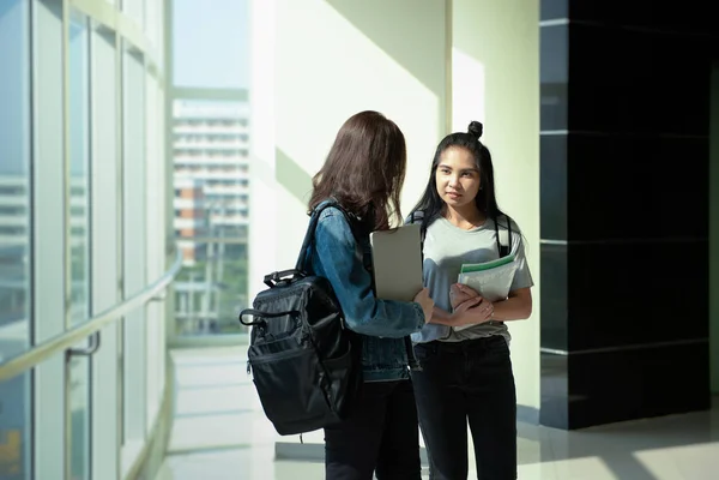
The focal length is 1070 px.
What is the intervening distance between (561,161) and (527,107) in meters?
0.51

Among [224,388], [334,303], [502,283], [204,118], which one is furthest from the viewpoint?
[204,118]

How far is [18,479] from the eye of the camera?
3.37m

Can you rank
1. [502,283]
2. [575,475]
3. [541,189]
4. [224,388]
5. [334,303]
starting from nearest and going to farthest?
1. [334,303]
2. [502,283]
3. [575,475]
4. [541,189]
5. [224,388]

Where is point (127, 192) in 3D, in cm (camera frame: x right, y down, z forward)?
(-137, -28, 636)

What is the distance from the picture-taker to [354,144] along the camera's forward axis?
2.96m

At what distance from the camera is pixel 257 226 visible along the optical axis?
8.83 m

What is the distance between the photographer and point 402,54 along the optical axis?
6.25 meters

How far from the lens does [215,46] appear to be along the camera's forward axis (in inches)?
554

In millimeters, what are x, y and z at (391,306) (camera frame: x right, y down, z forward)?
(87, 182, 2939)

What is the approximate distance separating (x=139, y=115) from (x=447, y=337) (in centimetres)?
403

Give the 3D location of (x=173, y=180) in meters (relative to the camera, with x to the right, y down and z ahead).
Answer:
(-2.36, -0.75, 13.61)

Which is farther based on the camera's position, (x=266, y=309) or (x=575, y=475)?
(x=575, y=475)

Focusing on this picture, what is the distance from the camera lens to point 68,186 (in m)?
4.09

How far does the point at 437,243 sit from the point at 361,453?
0.87m

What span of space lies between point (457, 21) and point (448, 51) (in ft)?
6.33

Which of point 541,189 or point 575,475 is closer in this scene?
point 575,475

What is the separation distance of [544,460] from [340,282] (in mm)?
3913

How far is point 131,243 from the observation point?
259 inches

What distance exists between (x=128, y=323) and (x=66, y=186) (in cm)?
252

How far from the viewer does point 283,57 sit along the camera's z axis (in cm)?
628

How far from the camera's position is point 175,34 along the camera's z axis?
14.1 m

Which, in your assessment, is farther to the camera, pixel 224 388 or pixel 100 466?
pixel 224 388
